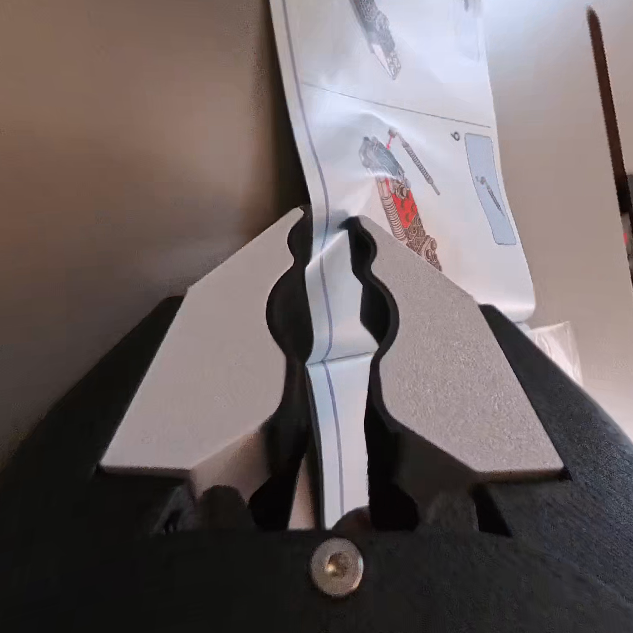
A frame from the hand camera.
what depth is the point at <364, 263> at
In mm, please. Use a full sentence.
In this image, the depth of the point at <364, 263> is roughly 126 mm.

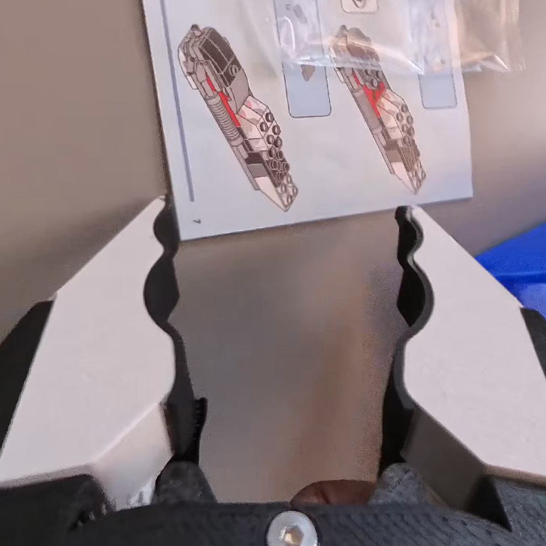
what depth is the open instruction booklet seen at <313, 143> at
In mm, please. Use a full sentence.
In this image, the depth of the open instruction booklet seen at <313, 143> is roughly 164 mm.

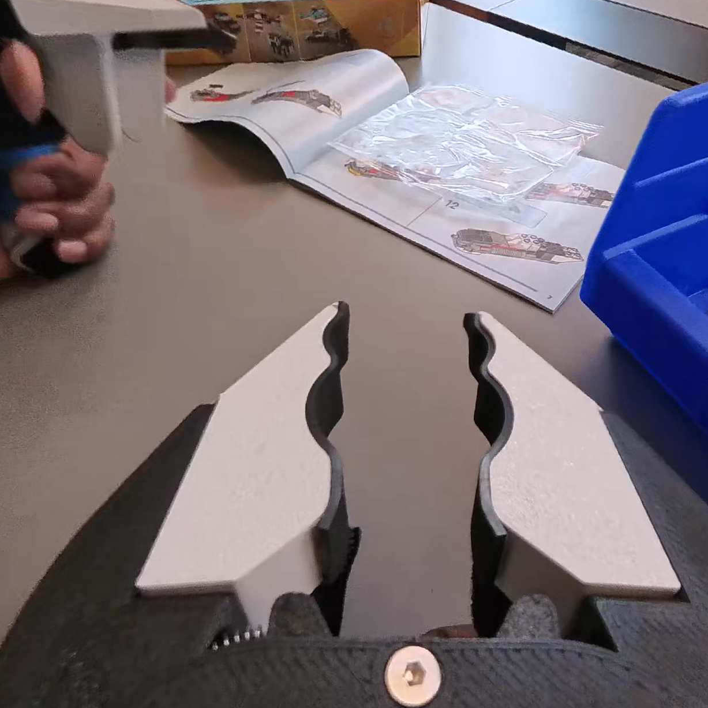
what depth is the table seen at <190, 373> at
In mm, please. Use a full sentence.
In this image, the depth of the table seen at <190, 373> is roughly 234 mm.

